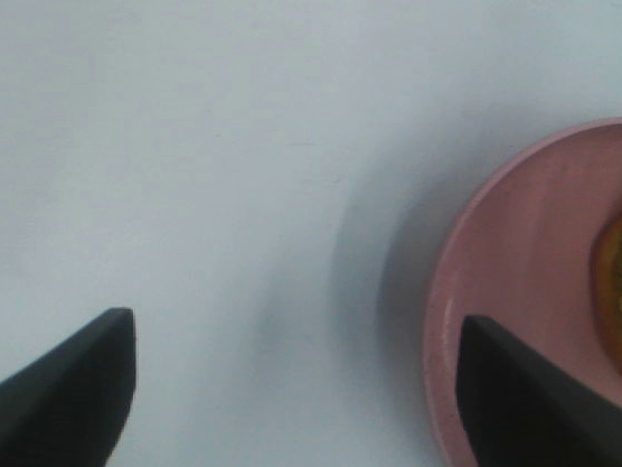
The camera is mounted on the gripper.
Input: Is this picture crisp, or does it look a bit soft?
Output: It looks rather soft and blurry, without much fine detail.
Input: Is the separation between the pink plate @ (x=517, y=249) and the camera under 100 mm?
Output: nope
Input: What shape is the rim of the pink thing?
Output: Round, with a curved edge
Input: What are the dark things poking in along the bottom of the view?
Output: The gripper's fingers
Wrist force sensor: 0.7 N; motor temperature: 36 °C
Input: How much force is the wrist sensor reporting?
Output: 0.7 N
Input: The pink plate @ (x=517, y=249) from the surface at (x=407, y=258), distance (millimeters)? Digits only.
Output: 50
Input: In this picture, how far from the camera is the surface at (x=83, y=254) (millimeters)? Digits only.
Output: 240
